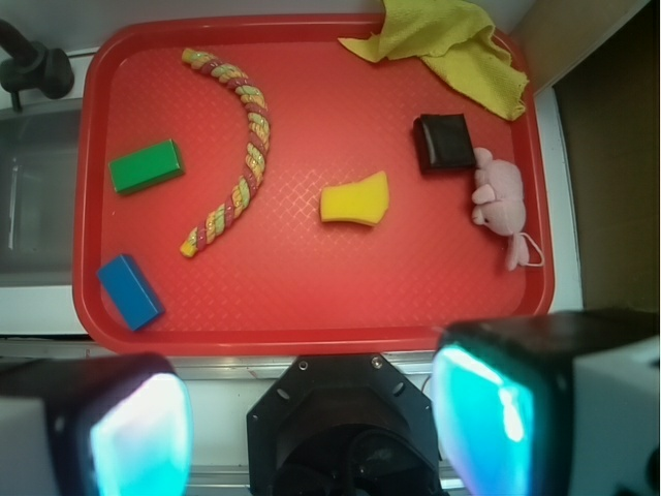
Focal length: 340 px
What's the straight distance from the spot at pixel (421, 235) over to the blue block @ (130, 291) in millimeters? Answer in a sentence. I'd say 259 millimetres.
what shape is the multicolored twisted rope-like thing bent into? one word arc
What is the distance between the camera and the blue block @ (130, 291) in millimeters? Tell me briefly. Roughly 285 millimetres from the viewpoint.
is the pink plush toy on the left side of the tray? No, it's on the right side.
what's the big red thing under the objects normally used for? carrying or holding items
